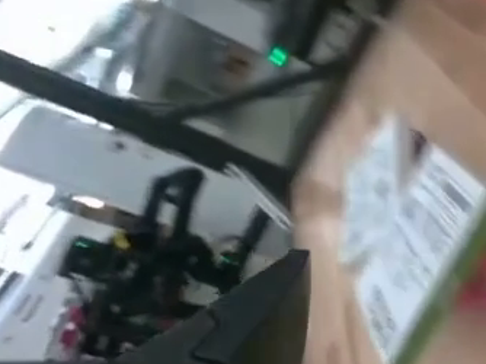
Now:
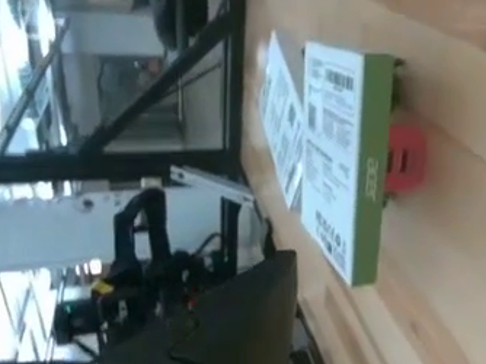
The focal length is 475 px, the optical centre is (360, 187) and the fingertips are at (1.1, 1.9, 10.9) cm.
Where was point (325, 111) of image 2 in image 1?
[429, 214]
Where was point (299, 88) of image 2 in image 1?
[403, 172]
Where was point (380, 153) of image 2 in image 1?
[464, 273]
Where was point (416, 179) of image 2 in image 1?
[481, 307]
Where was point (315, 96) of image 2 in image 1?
[422, 194]
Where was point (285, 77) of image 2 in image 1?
[390, 155]
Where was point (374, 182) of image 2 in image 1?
[448, 295]
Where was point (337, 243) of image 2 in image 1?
[386, 325]
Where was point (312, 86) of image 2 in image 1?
[424, 184]
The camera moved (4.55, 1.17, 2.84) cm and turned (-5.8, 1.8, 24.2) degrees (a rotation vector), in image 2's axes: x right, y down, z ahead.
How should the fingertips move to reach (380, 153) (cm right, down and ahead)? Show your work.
Match in image 1: (464, 273)
Lens distortion: small
Corrected for the turn = (464, 273) rotated by (5.8, -1.8, -24.2) degrees = (464, 179)
Shift in x = 464 - 380 = 84 px
Pixels from centre = 464 - 360 = 104 px
Depth = (focal length · move right - pixels from centre · move ahead) / shift = (475 · 4.55 - 104 · 2.84) / 84 = (2161.25 - 295.36) / 84 = 1865.89 / 84 = 22.2 cm
Right of the camera = (x - centre x) · depth / focal length = (380 - 360) · 22.2 / 475 = 0.9 cm
Down from the camera = (y - centre y) · depth / focal length = (153 - 187) · 22.2 / 475 = -1.6 cm
From the fingertips = (right, down, depth) - fingertips = (0.9, -1.6, 22.2) - (1.1, 1.9, 10.9) = (-0.2, -3.5, 11.3) cm
Between the fingers? no
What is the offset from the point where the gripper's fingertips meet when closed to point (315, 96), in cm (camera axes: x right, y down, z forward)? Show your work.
Match in image 1: (422, 194)
Lens distortion: small
Corrected for the turn = (422, 194) rotated by (5.8, -1.8, -24.2) degrees = (395, 124)
Shift in x = 395 - 315 = 80 px
Pixels from centre = 395 - 360 = 35 px
Depth = (focal length · move right - pixels from centre · move ahead) / shift = (475 · 4.55 - 35 · 2.84) / 80 = (2161.25 - 99.4) / 80 = 2061.85 / 80 = 25.8 cm
Right of the camera = (x - centre x) · depth / focal length = (315 - 360) · 25.8 / 475 = -2.4 cm
Down from the camera = (y - centre y) · depth / focal length = (96 - 187) · 25.8 / 475 = -4.9 cm
From the fingertips = (right, down, depth) - fingertips = (-2.4, -4.9, 25.8) - (1.1, 1.9, 10.9) = (-3.5, -6.8, 14.9) cm
Between the fingers? no
